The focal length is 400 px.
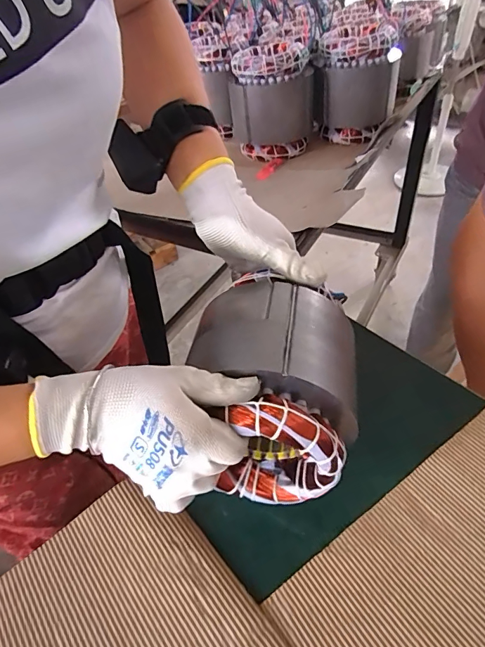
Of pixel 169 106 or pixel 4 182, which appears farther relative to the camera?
pixel 169 106

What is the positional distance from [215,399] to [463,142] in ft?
2.841

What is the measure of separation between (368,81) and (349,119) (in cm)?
7.1

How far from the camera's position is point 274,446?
0.374 metres

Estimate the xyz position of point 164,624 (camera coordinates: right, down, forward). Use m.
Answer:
(-0.061, 0.238, 0.317)

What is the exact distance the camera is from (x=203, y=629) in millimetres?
309

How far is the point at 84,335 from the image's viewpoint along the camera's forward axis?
1.219 feet

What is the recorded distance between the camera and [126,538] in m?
0.362

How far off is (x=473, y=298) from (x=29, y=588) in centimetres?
66.1

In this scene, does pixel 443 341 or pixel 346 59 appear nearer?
pixel 346 59

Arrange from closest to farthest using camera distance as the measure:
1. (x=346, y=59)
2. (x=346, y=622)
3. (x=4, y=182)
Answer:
(x=4, y=182)
(x=346, y=622)
(x=346, y=59)

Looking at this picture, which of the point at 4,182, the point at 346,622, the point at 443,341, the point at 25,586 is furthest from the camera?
the point at 443,341

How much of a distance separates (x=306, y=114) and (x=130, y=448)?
72.4cm

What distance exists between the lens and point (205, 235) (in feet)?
1.242

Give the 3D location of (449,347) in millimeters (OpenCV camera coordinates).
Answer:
(479, 54, 929)

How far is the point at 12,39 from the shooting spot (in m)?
0.190

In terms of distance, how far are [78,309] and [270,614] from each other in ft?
0.969

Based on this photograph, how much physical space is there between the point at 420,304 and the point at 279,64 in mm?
681

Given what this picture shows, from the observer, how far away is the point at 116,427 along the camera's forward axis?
0.264 m

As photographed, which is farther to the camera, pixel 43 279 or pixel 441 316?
pixel 441 316

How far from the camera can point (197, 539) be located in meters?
0.357

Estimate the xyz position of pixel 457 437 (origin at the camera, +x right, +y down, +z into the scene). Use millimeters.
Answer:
(215, 114, 400)

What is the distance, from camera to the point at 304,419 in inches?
11.25
